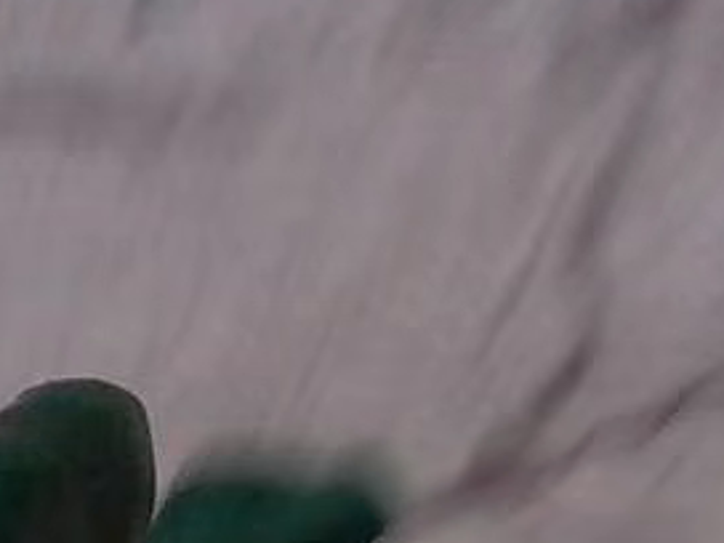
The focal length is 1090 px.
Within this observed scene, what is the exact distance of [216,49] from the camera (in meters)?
0.329

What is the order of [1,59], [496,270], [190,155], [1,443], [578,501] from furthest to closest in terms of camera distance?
1. [1,59]
2. [190,155]
3. [496,270]
4. [578,501]
5. [1,443]

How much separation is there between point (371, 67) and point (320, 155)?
3.4 cm

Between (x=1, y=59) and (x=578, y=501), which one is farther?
(x=1, y=59)

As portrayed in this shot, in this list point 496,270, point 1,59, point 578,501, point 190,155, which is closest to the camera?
point 578,501

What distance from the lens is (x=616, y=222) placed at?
0.220 metres

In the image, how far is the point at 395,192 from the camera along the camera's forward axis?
0.830 ft

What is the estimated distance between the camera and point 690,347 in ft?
0.625

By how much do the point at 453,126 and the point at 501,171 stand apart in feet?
0.076

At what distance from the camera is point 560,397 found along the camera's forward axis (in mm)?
195

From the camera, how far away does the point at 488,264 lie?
0.738 ft

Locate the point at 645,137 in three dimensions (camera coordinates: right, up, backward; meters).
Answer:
(0.062, 0.029, -0.237)

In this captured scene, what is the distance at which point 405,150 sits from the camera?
0.861 ft

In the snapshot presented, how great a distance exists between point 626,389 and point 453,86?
0.110 m

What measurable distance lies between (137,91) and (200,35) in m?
0.027

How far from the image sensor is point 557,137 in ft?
0.810

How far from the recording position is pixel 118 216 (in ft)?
0.935

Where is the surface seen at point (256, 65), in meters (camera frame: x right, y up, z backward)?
(-0.029, 0.058, -0.314)

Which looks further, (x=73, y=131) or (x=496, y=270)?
(x=73, y=131)

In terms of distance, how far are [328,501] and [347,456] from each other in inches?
0.40

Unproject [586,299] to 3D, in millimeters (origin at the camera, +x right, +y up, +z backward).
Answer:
(44, -6, -208)

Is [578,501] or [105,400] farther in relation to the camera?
[578,501]

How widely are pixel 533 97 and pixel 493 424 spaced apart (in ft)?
0.317
